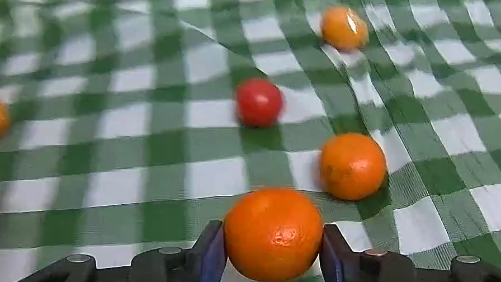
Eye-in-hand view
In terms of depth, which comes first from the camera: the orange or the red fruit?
the orange
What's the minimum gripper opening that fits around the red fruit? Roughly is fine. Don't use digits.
three centimetres
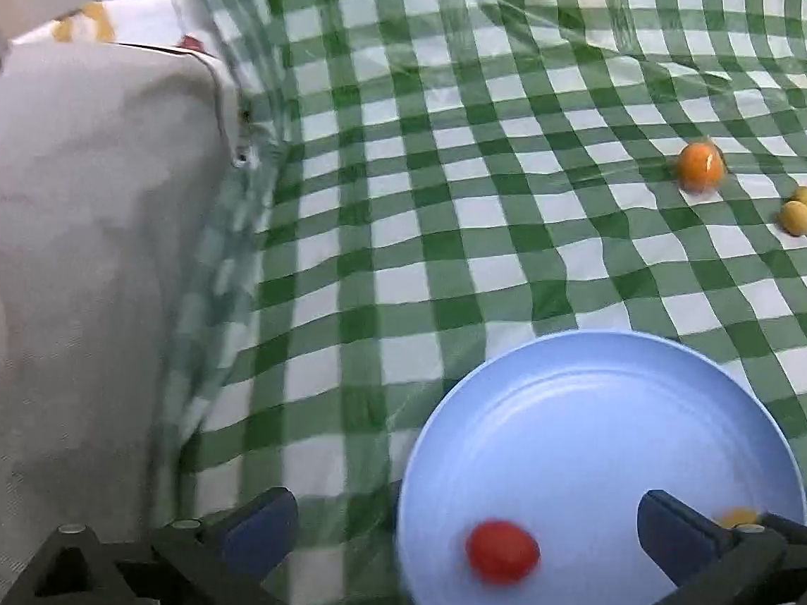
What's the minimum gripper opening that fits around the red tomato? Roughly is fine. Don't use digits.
three centimetres
